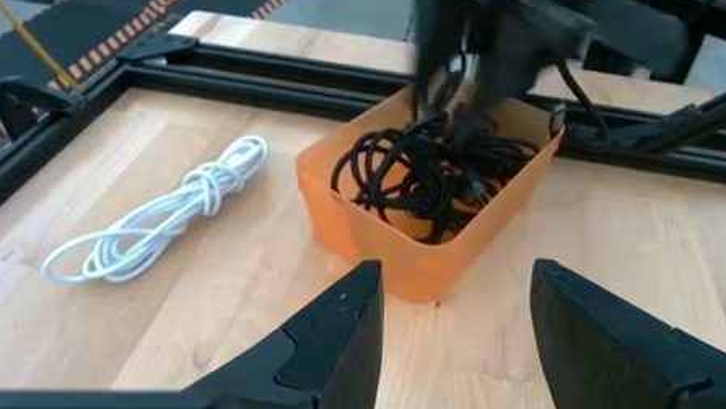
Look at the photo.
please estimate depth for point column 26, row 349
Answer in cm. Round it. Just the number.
33
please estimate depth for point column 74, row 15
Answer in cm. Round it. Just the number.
242
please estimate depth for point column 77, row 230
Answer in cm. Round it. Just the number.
40
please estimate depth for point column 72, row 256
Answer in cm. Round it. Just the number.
38
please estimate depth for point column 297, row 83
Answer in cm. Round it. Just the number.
52
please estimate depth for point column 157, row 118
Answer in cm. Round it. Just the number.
50
